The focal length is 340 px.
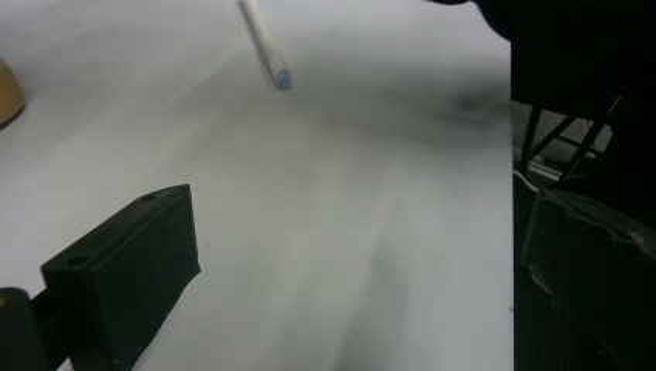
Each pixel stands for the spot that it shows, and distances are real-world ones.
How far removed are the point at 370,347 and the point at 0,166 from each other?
20.0cm

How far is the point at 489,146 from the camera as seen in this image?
245mm

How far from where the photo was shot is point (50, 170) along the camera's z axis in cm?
17.1

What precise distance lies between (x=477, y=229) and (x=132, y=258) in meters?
0.18

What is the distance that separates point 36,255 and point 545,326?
0.23 m

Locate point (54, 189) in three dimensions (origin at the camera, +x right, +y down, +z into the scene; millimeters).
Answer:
(-135, 2, 165)

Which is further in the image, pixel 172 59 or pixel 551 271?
pixel 172 59

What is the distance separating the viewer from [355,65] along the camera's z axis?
284 mm

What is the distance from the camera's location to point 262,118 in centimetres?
22.2

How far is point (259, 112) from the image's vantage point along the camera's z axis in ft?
0.74

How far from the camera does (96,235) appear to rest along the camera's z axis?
65 millimetres

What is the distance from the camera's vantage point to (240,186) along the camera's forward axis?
0.18 metres

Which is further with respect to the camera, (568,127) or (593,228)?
(568,127)

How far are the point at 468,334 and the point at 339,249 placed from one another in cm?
7.0

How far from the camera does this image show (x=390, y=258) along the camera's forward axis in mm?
170

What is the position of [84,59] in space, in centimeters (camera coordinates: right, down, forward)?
(-17.0, -8.8, 23.2)

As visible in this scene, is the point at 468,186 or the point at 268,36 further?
the point at 268,36
